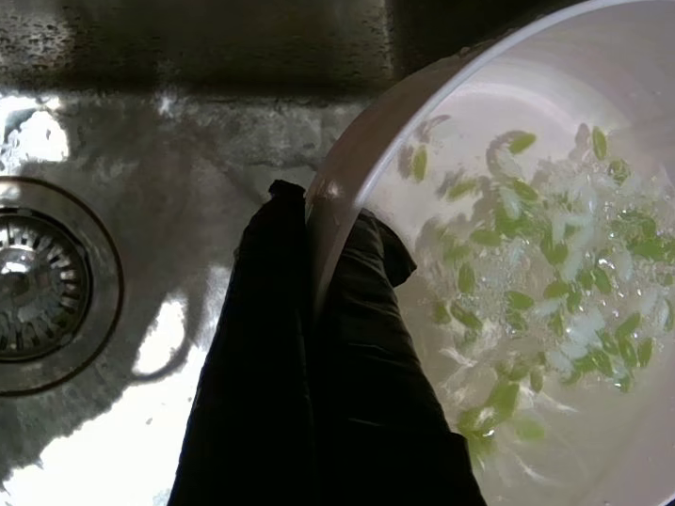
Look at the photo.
For this photo, is the spot at (563, 422) or the spot at (84, 281) closer to the camera? Reply in plain English.
Answer:
The spot at (563, 422), I think.
Calculate the distance from the spot at (84, 281) to the spot at (5, 124). In cm, please. A rough figure will do. Reply in plain English.
Answer:
9 cm
the spot at (5, 124) further than 60 cm from cam
Answer yes or no.
Answer:
No.
How far is the spot at (55, 228) from me, looking through this camera? In cm, please. A rough figure will do. Reply in plain English.
Answer:
About 31 cm.
Is the spot at (569, 475) in front of the spot at (140, 180), as seen from the camera? Answer yes or no.
Answer:
Yes.
Is distance camera to the spot at (151, 318) smaller than 78 cm? Answer yes or no.
Answer:
Yes.
